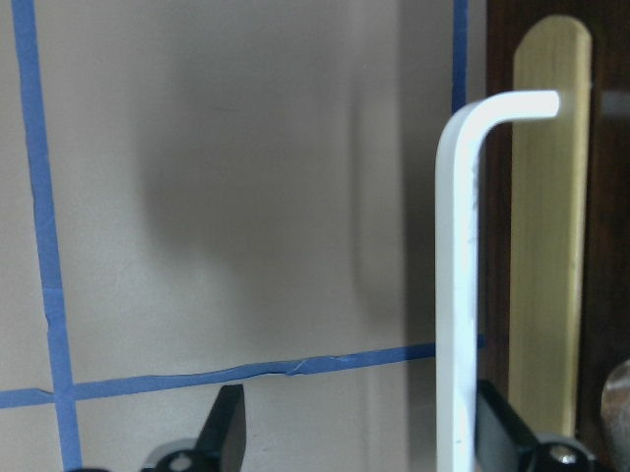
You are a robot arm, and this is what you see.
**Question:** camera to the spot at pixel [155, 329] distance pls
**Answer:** 263mm

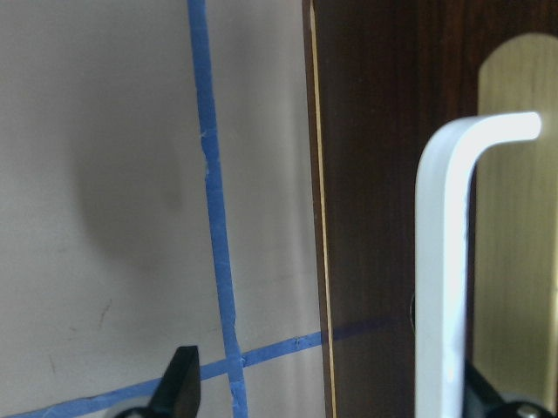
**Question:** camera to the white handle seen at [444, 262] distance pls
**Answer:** 109mm

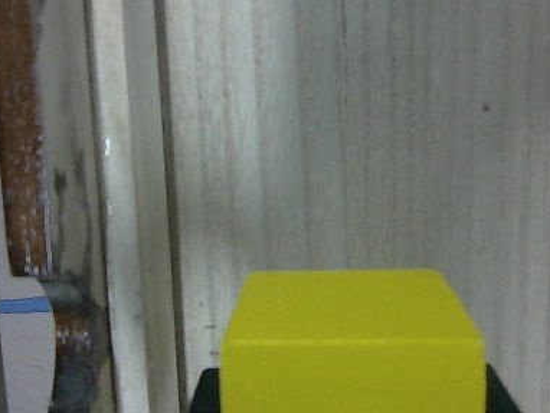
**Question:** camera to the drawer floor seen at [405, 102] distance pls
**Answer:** 201mm

